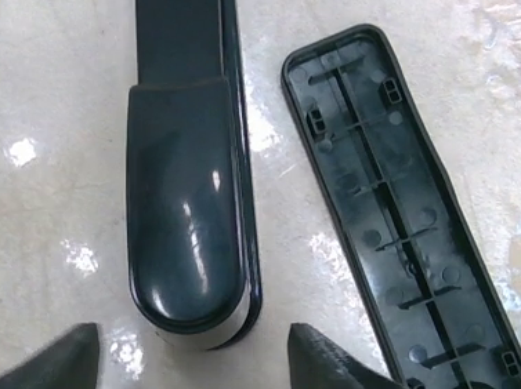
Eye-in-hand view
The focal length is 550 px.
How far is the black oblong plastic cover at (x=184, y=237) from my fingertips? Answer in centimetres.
The straight-line distance between the gripper tips and the black oblong plastic cover at (x=184, y=237) is 3.6 cm.
